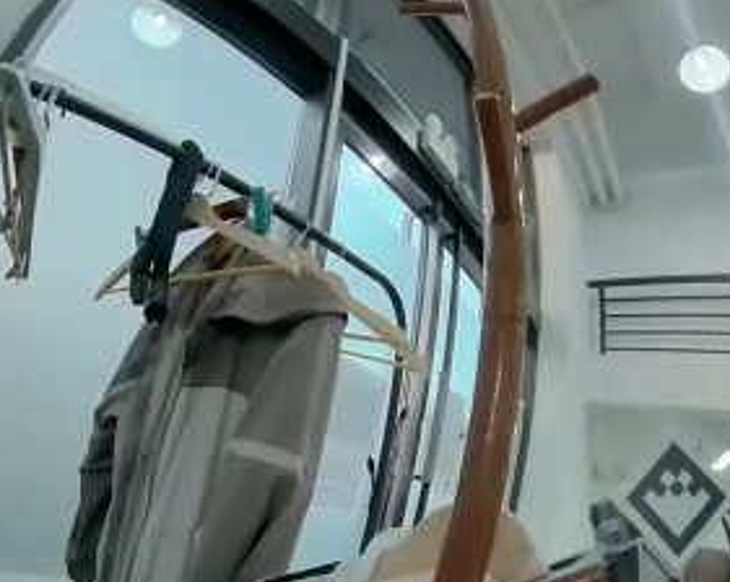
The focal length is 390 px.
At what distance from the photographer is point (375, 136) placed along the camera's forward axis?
5.965 feet

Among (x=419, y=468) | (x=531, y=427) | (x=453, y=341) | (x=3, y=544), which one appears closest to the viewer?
(x=3, y=544)

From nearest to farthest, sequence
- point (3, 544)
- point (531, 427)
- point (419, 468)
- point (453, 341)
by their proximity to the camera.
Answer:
point (3, 544) < point (419, 468) < point (453, 341) < point (531, 427)

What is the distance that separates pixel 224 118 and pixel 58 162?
597 millimetres

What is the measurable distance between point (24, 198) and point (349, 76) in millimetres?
1447

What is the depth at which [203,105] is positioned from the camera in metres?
1.179

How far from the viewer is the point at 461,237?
229.0cm

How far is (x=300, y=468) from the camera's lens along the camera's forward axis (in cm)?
42.0

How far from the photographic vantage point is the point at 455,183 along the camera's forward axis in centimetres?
220.7

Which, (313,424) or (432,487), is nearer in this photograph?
(313,424)

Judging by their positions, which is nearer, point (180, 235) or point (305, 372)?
point (305, 372)

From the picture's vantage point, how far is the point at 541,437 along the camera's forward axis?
308.6cm

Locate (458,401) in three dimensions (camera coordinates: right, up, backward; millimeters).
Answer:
(514, -555, -2146)

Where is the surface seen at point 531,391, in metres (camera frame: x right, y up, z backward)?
(1.370, -0.725, -3.281)

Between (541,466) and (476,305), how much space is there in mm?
1469

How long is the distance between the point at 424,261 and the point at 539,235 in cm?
233.7

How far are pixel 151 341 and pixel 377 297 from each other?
1.203 metres

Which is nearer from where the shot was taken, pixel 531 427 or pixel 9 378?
pixel 9 378

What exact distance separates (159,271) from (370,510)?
648 millimetres

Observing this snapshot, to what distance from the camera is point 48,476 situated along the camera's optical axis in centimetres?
55.2

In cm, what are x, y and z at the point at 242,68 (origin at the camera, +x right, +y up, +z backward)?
(-36.3, 80.9, -137.2)

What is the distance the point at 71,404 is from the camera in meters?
0.634

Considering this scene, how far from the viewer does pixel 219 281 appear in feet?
1.724
